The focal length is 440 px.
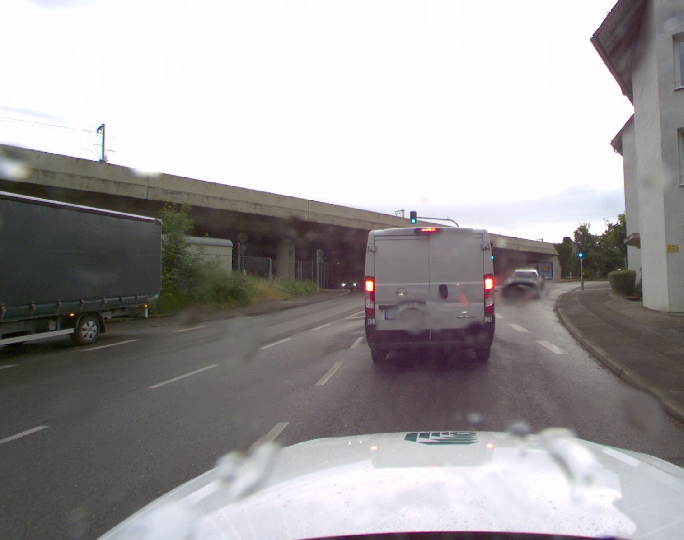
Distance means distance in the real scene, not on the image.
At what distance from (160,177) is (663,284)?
92.6 feet

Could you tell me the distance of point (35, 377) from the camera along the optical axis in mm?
8152

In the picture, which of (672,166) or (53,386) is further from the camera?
(672,166)

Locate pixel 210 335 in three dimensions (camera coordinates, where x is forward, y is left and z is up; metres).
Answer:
(12.61, 3.27, -1.69)

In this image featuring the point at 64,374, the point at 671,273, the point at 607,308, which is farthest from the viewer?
the point at 607,308

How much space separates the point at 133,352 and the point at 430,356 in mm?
6550

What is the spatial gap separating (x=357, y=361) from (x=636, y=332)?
619 centimetres

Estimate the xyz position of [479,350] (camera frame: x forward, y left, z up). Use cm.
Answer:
(669, -222, -127)

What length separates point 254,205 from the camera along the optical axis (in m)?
33.7

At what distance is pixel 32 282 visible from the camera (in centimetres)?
1048

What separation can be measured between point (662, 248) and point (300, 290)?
2154cm

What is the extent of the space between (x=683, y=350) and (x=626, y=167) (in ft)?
71.9

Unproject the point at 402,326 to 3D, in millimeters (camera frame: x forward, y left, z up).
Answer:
(6729, -993, -860)

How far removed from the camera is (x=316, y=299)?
25937 mm

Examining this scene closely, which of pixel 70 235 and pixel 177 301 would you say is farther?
pixel 177 301

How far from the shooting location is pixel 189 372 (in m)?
7.62

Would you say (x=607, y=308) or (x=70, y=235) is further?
(x=607, y=308)

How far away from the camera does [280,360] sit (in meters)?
8.17

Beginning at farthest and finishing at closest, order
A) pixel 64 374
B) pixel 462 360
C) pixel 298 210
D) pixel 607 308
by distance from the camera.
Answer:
pixel 298 210 → pixel 607 308 → pixel 64 374 → pixel 462 360

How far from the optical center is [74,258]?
11.5 metres

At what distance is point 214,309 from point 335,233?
889 inches

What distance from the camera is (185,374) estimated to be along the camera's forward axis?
7541mm

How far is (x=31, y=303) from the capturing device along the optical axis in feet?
34.2
